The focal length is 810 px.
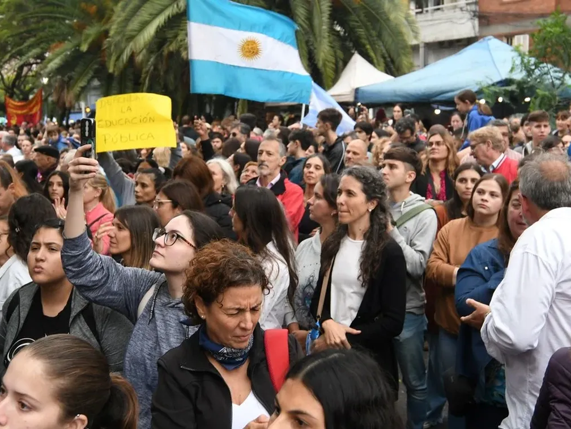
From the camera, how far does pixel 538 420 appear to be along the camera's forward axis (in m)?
2.95

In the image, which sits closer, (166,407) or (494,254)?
(166,407)

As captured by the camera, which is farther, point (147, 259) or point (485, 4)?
point (485, 4)

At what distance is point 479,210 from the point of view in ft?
17.0

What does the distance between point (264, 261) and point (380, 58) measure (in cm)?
2053

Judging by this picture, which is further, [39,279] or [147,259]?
[147,259]

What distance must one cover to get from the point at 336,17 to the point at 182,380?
22.1m

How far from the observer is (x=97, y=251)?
546 centimetres

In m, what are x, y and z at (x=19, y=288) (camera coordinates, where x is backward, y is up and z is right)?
(-4.21, -0.39, -1.39)

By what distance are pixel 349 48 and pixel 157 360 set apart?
21951mm

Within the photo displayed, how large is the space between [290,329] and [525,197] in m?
1.82

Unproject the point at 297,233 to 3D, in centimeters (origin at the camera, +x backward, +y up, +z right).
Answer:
(-718, -17, 10)

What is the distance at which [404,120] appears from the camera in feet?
33.3

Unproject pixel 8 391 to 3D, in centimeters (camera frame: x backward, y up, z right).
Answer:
(-268, -59, -92)

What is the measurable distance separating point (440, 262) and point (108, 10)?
22232mm

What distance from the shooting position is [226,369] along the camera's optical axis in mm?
3051

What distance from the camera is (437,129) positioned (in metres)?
7.59

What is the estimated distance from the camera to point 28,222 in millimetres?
4684

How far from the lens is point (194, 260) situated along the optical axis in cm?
316

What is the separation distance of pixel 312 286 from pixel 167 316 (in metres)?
1.78

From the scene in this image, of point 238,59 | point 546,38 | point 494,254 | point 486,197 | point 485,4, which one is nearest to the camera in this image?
point 494,254

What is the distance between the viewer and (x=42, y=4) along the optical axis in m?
27.9

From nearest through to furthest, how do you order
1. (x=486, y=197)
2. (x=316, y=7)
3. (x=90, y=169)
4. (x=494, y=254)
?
(x=90, y=169) < (x=494, y=254) < (x=486, y=197) < (x=316, y=7)
